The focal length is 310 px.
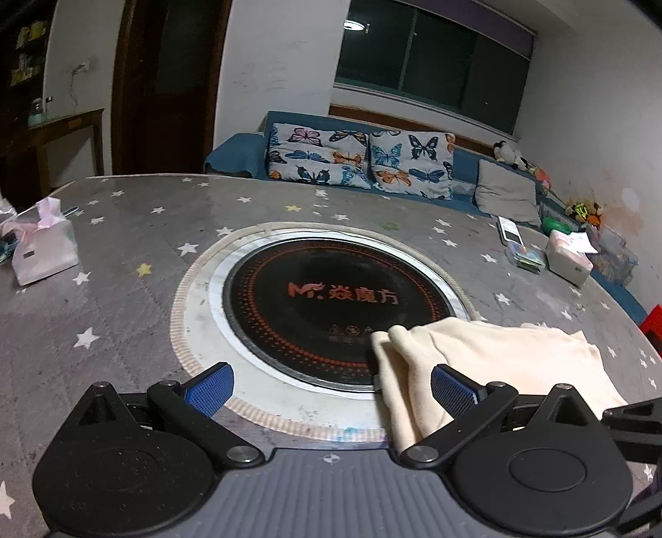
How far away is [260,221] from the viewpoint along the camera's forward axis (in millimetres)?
415

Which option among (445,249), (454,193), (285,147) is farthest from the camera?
(454,193)

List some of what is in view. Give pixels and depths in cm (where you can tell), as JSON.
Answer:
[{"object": "white tissue box", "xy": [41, 248]}, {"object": "cream garment", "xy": [488, 360], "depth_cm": 22.6}, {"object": "grey star-patterned table", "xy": [123, 298], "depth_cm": 23.9}, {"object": "round black hotplate", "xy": [331, 306], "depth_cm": 29.4}, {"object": "remote", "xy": [509, 231], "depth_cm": 56.2}]

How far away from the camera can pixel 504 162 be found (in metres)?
2.10

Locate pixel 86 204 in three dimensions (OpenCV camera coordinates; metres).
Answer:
(-0.420, -0.147, 0.384)

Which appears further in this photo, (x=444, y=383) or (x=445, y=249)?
(x=445, y=249)

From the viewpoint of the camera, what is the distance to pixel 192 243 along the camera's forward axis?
0.34 metres

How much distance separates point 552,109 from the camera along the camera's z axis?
6.564 ft

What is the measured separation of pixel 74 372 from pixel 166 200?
34.7 cm

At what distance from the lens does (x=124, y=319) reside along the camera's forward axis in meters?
0.22

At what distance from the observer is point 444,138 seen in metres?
1.85

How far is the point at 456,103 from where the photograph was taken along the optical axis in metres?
2.46

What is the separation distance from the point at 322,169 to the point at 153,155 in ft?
5.00

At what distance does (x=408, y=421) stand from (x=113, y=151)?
261.6cm

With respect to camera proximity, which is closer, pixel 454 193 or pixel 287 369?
pixel 287 369

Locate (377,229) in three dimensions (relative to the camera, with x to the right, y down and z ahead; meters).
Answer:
(0.068, -0.093, 0.456)

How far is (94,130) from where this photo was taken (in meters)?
1.57

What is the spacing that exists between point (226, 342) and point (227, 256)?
131 millimetres
